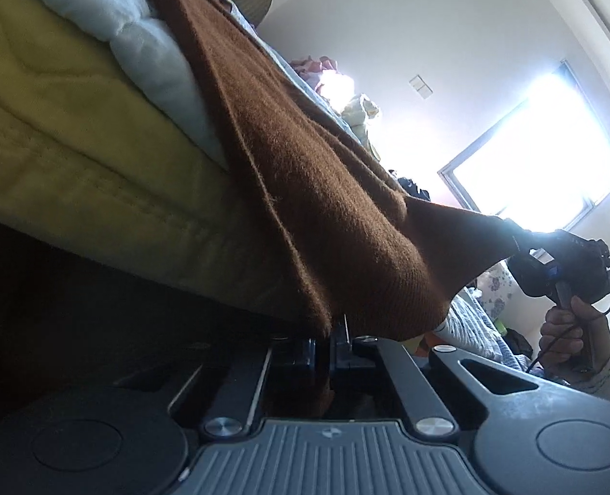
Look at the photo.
### Find the depth of the spot at pixel (400,22). I need it in millimetres.
2197 millimetres

### Are the camera and the spot at pixel (212,182) separated by more than 60 millimetres?
yes

### From this vantage point, how far off is the spot at pixel (234,260) (millimetres)?
137 millimetres

### How far off is the spot at pixel (72,119) from whoever took this picture (millimetres)?
82 millimetres

### Say which is more distant from the camera: the spot at pixel (182,54) or the spot at pixel (536,7).
the spot at pixel (536,7)

### Work out how far the spot at pixel (575,71) is from the camera's viewpoint. I need it in millimetres.
2031 millimetres

### How far is the spot at pixel (575,71) located from the spot at pixel (536,7) (millimetres)?
619 millimetres

